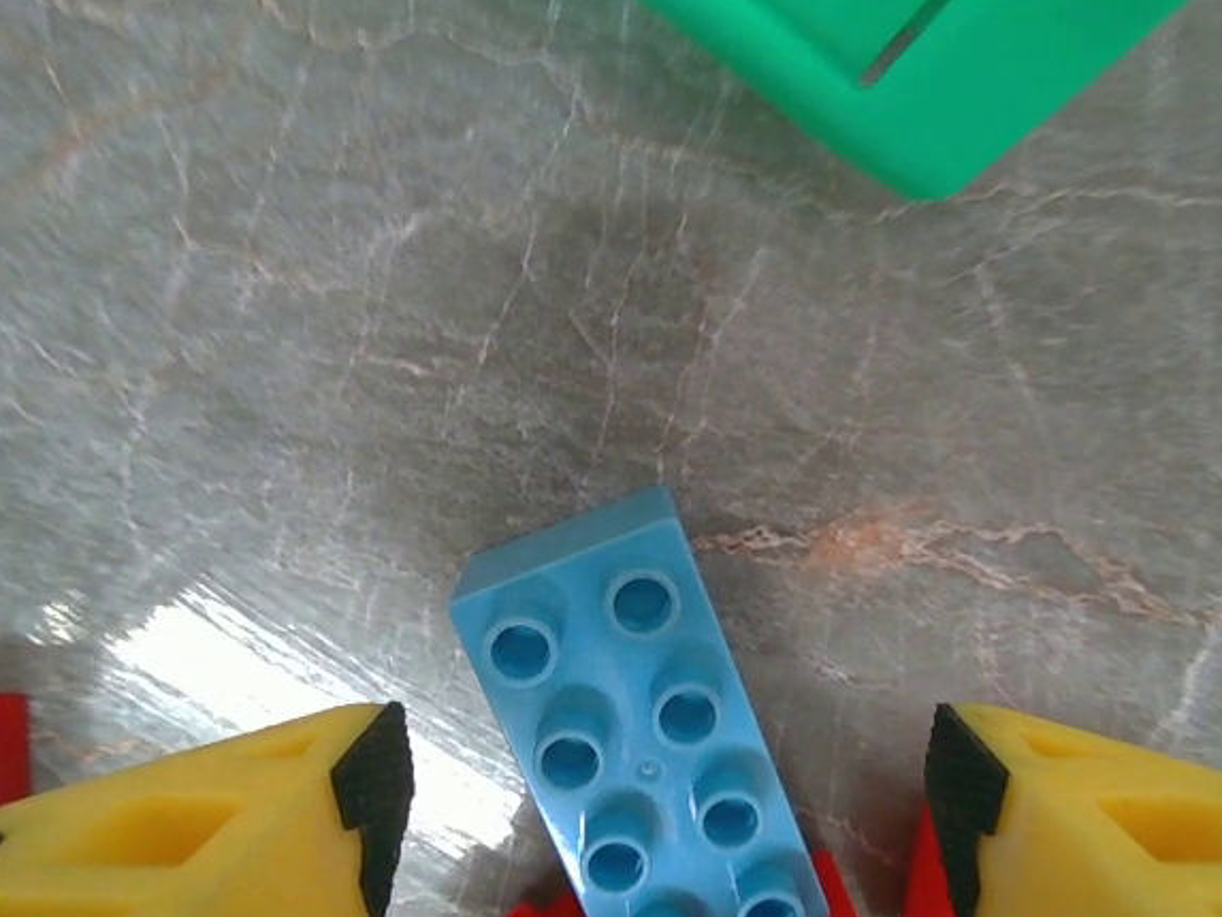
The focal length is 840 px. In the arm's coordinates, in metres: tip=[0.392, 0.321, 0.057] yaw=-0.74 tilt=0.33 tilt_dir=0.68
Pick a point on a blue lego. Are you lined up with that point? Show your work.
Blue lego: at (587, 628)
Going straight down, the gripper lands at: (663, 689)
Error right in the picture ≈ -0.010 m
Error up in the picture ≈ 0.008 m
Picture right, in the arm's axes = (cos(yaw), sin(yaw)) = (cos(-0.74), sin(-0.74)) = (0.738, -0.674)
Picture up, in the arm's axes = (-sin(yaw), cos(yaw)) = (0.674, 0.738)
Move = error right * picture right + error up * picture up = -0.010 * (0.738, -0.674) + 0.008 * (0.674, 0.738) = (-0.002, 0.013) m
Target = tip + move = (0.392, 0.321) + (-0.002, 0.013) = (0.390, 0.334) m
Length of the move = sqrt((-0.002)^2 + 0.013^2) = 0.013 m
Lined up (within 0.02 m)? 0.013 < 0.02, so yes
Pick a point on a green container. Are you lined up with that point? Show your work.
Green container: at (920, 45)
Going straight down, the gripper lands at: (663, 689)
Error right in the picture ≈ 0.023 m
Error up in the picture ≈ 0.073 m
Picture right, in the arm's axes = (cos(yaw), sin(yaw)) = (cos(-0.74), sin(-0.74)) = (0.738, -0.674)
Picture up, in the arm's axes = (-sin(yaw), cos(yaw)) = (0.674, 0.738)
Move = error right * picture right + error up * picture up = 0.023 * (0.738, -0.674) + 0.073 * (0.674, 0.738) = (0.066, 0.038) m
Target = tip + move = (0.392, 0.321) + (0.066, 0.038) = (0.458, 0.359) m
Length of the move = sqrt(0.066^2 + 0.038^2) = 0.076 m
Lined up (within 0.02 m)? 0.076 >= 0.02, so no
